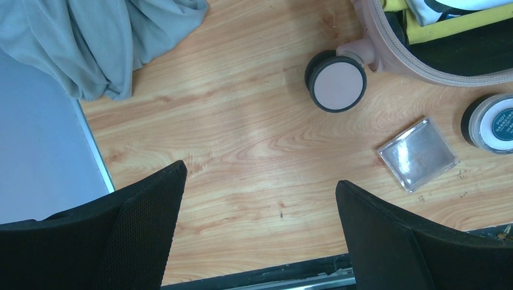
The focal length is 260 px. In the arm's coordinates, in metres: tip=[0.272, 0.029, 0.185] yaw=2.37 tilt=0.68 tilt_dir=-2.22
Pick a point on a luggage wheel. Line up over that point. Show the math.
Luggage wheel: pixel (336, 82)
Where the gripper would land: (275, 135)
Error right in the image ≈ 0.059 m
Error up in the image ≈ 0.061 m
Image right, in the arm's axes = (cos(yaw), sin(yaw)) = (cos(2.37), sin(2.37)) = (-0.717, 0.697)
Image up, in the arm's axes = (-sin(yaw), cos(yaw)) = (-0.697, -0.717)
Move = error right * image right + error up * image up = 0.059 * (-0.717, 0.697) + 0.061 * (-0.697, -0.717) = (-0.085, -0.003) m
New position = tip + move = (0.272, 0.029) + (-0.085, -0.003) = (0.187, 0.026) m
Distance to move = sqrt((-0.085)^2 + (-0.003)^2) = 0.085 m
Lined up to begin with (within 0.02 m)? 0.085 >= 0.02, so no
